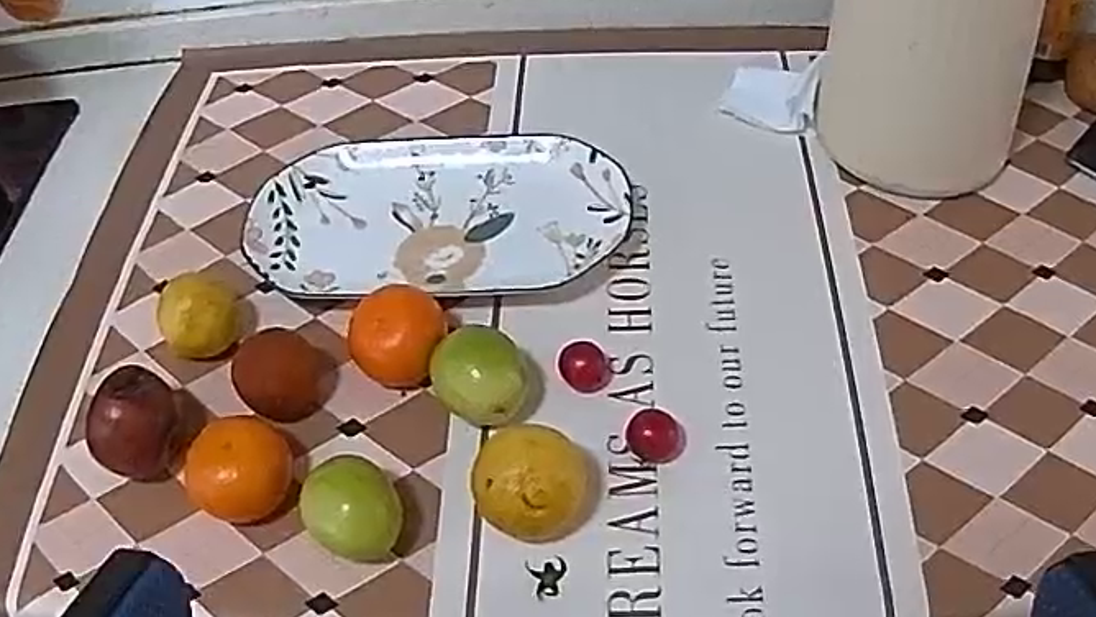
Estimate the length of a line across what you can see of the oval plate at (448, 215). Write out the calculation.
Real span ~ 28.0 cm
Edges: (244, 224), (631, 210)
Span in the image = sqrt((631 - 244)**2 + (224 - 210)**2) = 387 px
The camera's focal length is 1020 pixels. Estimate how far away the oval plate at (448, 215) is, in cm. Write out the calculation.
Depth = focal length * real span / span in the image = 1020 * 28.0 / 387 = 73.8 cm
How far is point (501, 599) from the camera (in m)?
0.525
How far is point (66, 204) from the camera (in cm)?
75.9
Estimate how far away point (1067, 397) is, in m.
0.604
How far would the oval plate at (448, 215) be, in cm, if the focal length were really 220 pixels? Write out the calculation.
Depth = focal length * real span / span in the image = 220 * 28.0 / 387 = 15.9 cm
